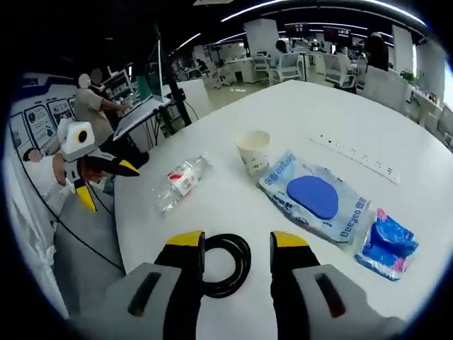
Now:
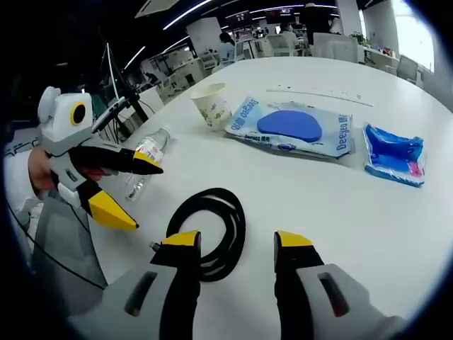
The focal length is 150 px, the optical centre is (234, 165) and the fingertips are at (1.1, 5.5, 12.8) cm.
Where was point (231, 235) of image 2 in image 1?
[238, 274]
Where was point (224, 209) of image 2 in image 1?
[238, 253]
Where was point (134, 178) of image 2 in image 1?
[168, 200]
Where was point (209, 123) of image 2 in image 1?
[247, 167]
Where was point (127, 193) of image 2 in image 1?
[161, 209]
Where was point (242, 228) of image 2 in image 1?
[246, 270]
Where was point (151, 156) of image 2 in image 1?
[188, 183]
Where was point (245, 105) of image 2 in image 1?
[282, 161]
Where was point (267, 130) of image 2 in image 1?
[293, 196]
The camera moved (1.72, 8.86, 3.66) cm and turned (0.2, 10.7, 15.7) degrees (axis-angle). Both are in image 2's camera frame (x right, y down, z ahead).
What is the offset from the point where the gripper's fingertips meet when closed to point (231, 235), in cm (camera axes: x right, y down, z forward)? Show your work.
Match in image 1: (238, 274)
Lens distortion: too large to triangulate
Depth by eye ≈ 14.1 cm
Right of the camera ≈ -0.2 cm
Down from the camera ≈ 7.2 cm
Offset = (right, down, depth) − fingertips = (-0.2, 7.2, 14.1) − (1.1, 5.5, 12.8) = (-1.3, 1.7, 1.3) cm
Between the fingers? maybe
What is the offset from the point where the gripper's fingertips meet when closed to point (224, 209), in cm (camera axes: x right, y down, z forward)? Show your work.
Match in image 1: (238, 253)
Lens distortion: too large to triangulate
Depth by eye ≈ 16.6 cm
Right of the camera = (x − centre x) × depth / focal length = (224 − 234) × 16.6 / 150 = -1.1 cm
Down from the camera = (y − centre y) × depth / focal length = (209 − 165) × 16.6 / 150 = 4.9 cm
Offset = (right, down, depth) − fingertips = (-1.1, 4.9, 16.6) − (1.1, 5.5, 12.8) = (-2.2, -0.6, 3.8) cm
Between the fingers? no
